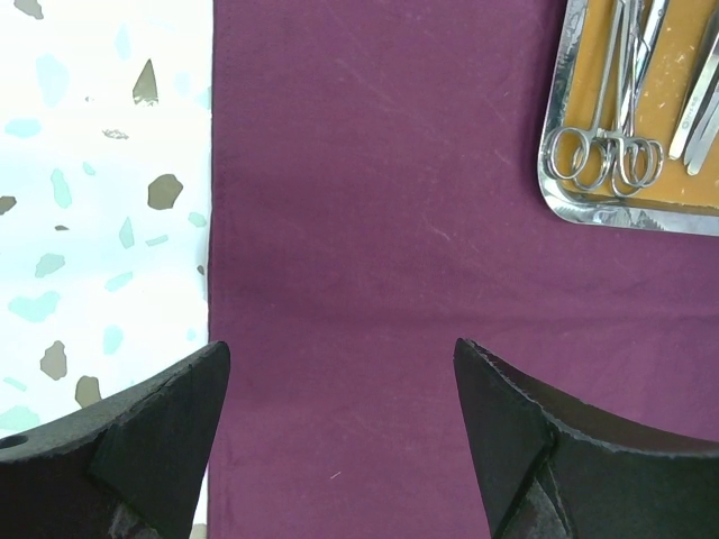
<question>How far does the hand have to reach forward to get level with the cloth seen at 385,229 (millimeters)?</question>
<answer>96 millimeters more.</answer>
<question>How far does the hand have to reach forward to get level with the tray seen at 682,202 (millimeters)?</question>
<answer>138 millimeters more.</answer>
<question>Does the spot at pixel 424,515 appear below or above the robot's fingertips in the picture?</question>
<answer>In the picture, the spot at pixel 424,515 is below the robot's fingertips.</answer>
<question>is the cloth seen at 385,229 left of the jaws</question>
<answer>No</answer>
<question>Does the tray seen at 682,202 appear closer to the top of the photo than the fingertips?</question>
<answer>Yes.</answer>
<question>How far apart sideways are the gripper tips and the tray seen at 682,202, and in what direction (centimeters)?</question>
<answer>Roughly 21.3 centimeters to the right.</answer>
